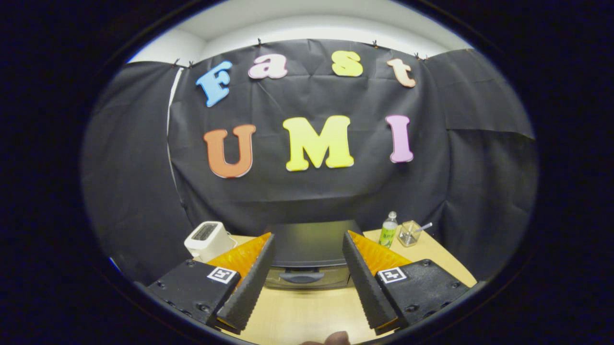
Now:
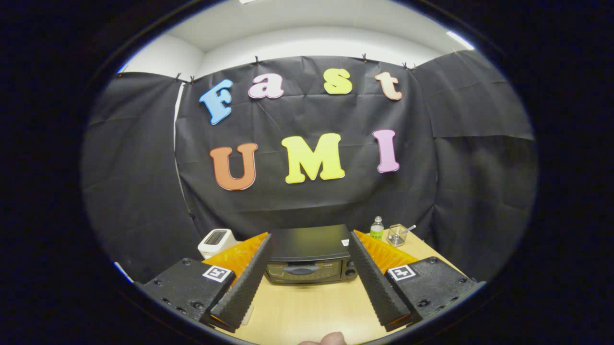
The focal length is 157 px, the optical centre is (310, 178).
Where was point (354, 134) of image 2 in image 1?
[364, 118]
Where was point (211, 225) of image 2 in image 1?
[203, 217]
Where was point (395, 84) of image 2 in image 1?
[408, 71]
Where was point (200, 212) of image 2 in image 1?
[193, 203]
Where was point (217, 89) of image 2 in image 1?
[215, 71]
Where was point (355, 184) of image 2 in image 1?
[365, 173]
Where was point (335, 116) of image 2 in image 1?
[343, 98]
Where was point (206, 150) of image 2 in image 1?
[200, 134]
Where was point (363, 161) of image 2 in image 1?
[374, 149]
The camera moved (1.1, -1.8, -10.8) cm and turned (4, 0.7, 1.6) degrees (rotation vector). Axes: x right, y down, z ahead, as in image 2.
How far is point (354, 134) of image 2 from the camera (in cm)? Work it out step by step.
In image 1: (364, 118)
Lens distortion: too large to triangulate
Depth by eye ≈ 89.8 cm
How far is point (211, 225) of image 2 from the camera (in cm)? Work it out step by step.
In image 1: (203, 217)
Lens distortion: too large to triangulate
Depth by eye ≈ 85.7 cm
